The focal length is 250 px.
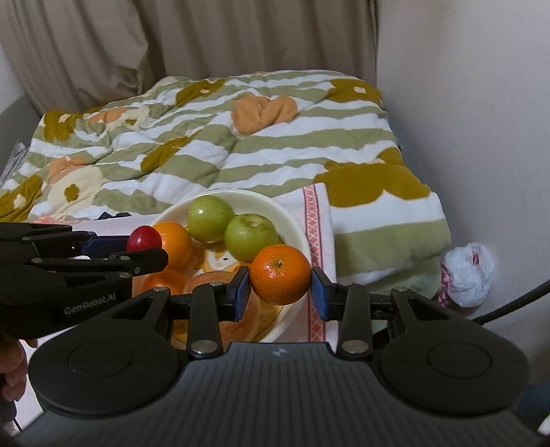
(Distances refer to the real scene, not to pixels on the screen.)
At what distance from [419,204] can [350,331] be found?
41.0cm

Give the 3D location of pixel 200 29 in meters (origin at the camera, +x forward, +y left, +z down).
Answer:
(1.014, 0.393, -0.920)

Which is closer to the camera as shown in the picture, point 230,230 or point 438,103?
point 230,230

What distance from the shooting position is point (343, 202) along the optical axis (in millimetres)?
450

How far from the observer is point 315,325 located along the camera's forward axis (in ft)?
0.727

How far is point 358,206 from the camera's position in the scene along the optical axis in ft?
1.423

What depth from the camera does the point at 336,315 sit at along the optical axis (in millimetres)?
100

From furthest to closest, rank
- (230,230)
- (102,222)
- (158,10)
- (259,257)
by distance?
(158,10)
(102,222)
(230,230)
(259,257)

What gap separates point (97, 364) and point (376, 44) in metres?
1.316

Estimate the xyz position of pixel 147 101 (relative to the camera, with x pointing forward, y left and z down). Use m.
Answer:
(1.011, 0.609, -0.513)

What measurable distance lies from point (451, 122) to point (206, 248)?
2.306ft

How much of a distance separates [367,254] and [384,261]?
0.109 feet

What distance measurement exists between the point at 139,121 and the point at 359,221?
97.0 cm

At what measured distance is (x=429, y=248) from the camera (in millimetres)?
391

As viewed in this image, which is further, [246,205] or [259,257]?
[246,205]

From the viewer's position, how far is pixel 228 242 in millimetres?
247

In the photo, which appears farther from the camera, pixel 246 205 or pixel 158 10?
pixel 158 10

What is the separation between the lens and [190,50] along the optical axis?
1.097 metres

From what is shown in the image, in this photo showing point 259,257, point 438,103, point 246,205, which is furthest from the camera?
point 438,103

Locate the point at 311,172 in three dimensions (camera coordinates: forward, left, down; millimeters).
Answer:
(547, -71, -84)

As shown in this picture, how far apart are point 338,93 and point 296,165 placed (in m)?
0.455

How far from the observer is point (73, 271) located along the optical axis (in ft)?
0.350

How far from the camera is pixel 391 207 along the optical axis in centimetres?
41.1
